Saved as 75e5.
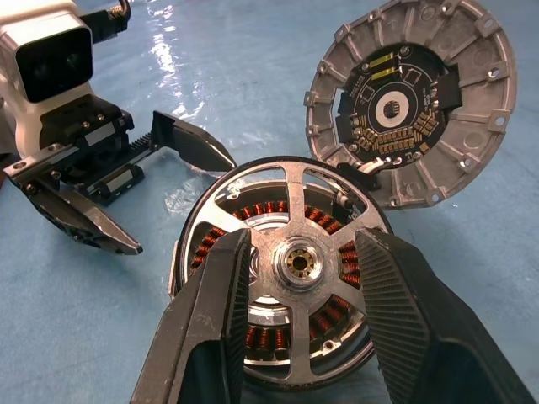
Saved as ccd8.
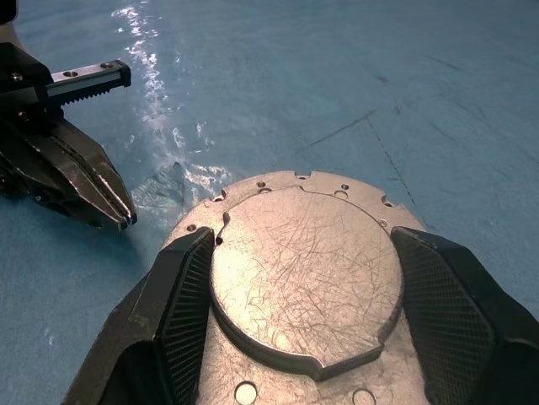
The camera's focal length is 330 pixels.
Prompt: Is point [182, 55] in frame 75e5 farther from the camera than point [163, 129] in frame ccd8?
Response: Yes

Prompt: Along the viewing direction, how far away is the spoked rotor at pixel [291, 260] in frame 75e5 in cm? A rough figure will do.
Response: Roughly 11 centimetres

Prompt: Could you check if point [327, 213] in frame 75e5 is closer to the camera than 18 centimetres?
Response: Yes

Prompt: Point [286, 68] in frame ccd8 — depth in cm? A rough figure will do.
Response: Roughly 27 centimetres

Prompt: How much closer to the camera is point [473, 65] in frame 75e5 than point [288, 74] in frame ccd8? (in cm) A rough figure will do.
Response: 14 centimetres

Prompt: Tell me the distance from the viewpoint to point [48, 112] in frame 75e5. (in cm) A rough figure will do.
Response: Roughly 18 centimetres

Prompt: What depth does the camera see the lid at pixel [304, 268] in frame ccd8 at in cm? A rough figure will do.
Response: Roughly 9 centimetres

